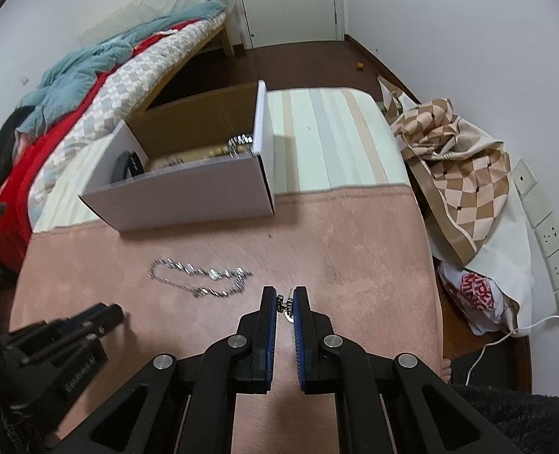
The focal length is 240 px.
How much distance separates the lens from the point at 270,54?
1624 millimetres

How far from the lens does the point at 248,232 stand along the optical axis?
0.206m

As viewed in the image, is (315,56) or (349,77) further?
(315,56)

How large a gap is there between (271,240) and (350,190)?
3.40 inches

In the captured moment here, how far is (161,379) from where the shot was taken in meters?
0.052

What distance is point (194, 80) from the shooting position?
1.523m

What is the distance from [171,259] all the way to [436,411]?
21.6 cm

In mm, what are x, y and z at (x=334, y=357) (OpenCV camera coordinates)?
(17, 41, 67)

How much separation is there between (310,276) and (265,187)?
0.247 ft

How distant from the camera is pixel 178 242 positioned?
21.1 cm

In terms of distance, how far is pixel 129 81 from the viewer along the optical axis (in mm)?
555

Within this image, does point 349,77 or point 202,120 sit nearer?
point 202,120

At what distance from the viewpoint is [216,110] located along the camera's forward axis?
0.787 feet

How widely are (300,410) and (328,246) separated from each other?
0.126 metres

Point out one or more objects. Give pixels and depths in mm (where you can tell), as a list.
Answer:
- small silver earring (286, 307)
- mat (364, 248): 183 mm
- checked bag (462, 178): 492 mm

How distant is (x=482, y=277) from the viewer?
0.386 m

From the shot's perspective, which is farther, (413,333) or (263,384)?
(413,333)

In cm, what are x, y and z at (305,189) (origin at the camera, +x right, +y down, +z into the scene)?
(2.4, -3.5, 22.1)
